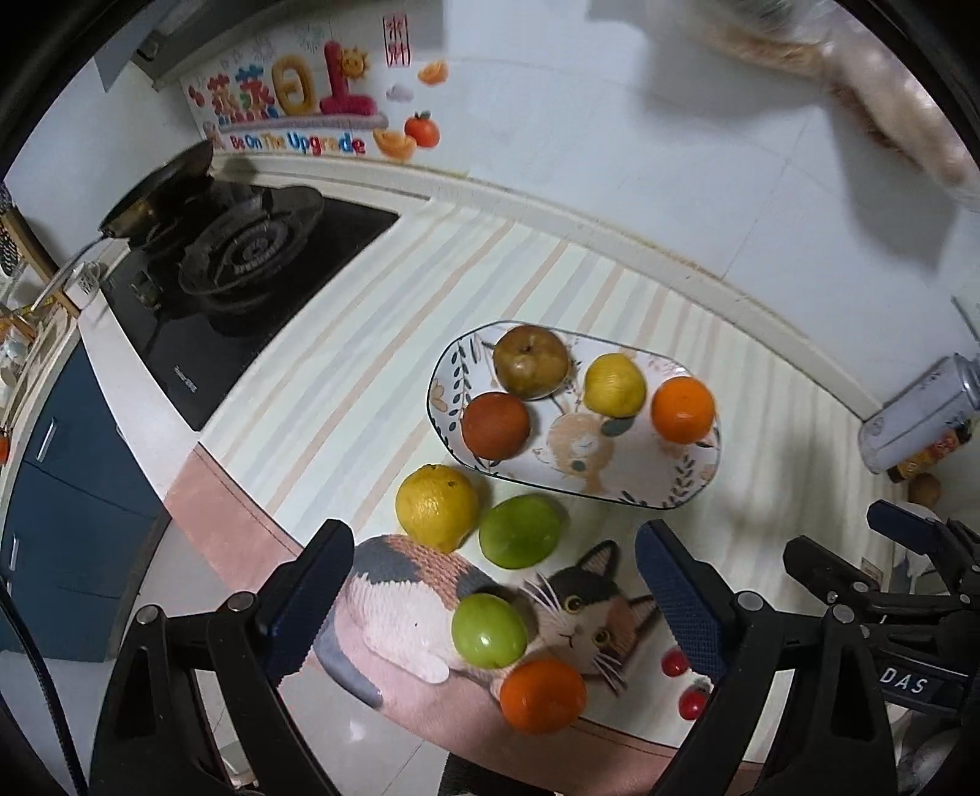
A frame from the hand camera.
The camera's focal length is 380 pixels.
The width across the yellow citrus at (437,507) works out to 60 mm.
For the brown pear, the width is 63 mm.
Of the yellow citrus at (437,507) and the orange at (682,407), the one sitting further away is the orange.
